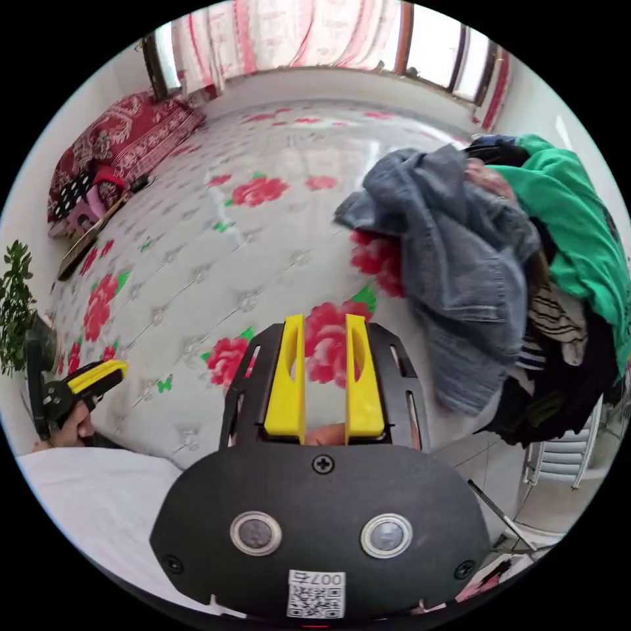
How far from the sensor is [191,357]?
381 millimetres

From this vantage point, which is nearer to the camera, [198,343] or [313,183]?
[198,343]

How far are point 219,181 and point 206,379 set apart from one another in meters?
0.83

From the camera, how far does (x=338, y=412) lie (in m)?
0.33

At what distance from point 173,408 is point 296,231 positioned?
566 mm

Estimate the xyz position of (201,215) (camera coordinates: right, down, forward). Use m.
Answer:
(-0.414, -0.393, 0.549)

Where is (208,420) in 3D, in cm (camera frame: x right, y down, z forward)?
(-22.7, 21.5, 33.2)

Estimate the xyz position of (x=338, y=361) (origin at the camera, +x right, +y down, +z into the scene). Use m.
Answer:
(0.051, 0.081, 0.367)

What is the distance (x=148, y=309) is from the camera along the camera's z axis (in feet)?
1.42

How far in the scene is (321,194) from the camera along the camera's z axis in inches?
21.28

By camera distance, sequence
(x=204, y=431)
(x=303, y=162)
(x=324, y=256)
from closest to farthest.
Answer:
(x=204, y=431), (x=324, y=256), (x=303, y=162)

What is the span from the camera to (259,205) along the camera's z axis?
53.8 cm

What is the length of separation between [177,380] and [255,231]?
457 millimetres

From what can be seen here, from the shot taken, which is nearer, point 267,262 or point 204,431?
point 204,431

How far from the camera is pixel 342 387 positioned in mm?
349

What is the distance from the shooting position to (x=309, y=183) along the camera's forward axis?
0.57m

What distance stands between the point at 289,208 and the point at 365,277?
0.34m

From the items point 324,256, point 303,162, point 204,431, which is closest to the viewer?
point 204,431

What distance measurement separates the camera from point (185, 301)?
432 millimetres

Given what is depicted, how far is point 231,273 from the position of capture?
44.9 centimetres

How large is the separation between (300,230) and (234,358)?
1.247ft

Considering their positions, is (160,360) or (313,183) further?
(313,183)

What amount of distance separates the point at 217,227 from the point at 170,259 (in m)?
0.19
